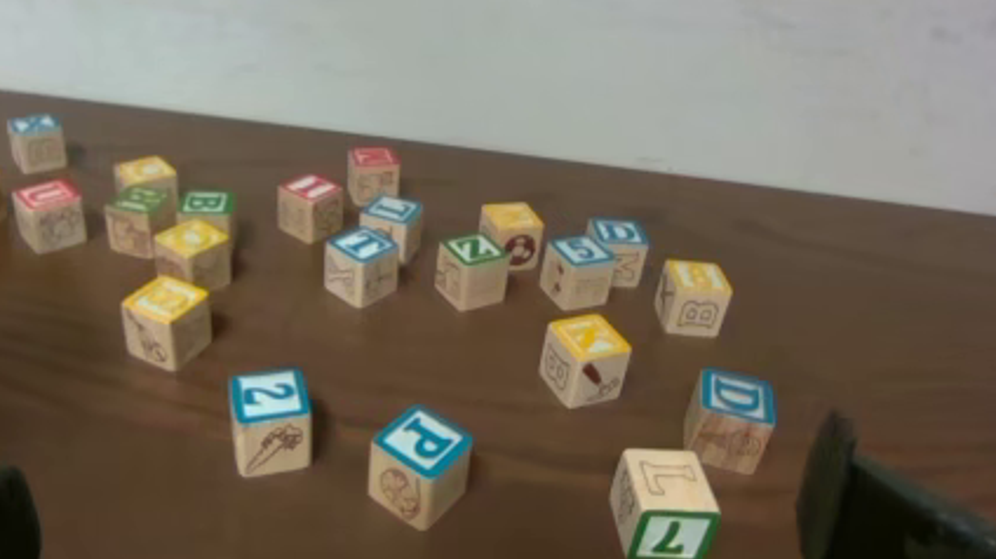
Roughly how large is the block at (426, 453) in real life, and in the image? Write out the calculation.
Real span ≈ 4.0 cm
Endpoints: (388, 507), (448, 423)
Span in pixels = sqrt((448 - 388)^2 + (507 - 423)^2) = 103 px
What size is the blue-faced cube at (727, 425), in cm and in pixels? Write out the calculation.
Real span ≈ 4.2 cm
Endpoints: (714, 466), (744, 377)
Span in pixels = sqrt((744 - 714)^2 + (466 - 377)^2) = 94 px
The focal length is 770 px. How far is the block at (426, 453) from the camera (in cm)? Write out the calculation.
Distance from the camera = focal length * real span / span in pixels = 770 * 4.0 / 103 = 29.9 cm
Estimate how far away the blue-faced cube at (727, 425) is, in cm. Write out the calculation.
Distance from the camera = focal length * real span / span in pixels = 770 * 4.2 / 94 = 34.4 cm
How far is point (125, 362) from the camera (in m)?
0.368
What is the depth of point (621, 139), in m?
0.601
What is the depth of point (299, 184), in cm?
47.6
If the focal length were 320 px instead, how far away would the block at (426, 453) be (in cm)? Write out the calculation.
Distance from the camera = focal length * real span / span in pixels = 320 * 4.0 / 103 = 12.4 cm
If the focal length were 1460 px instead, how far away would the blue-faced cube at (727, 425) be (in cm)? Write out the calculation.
Distance from the camera = focal length * real span / span in pixels = 1460 * 4.2 / 94 = 65.2 cm
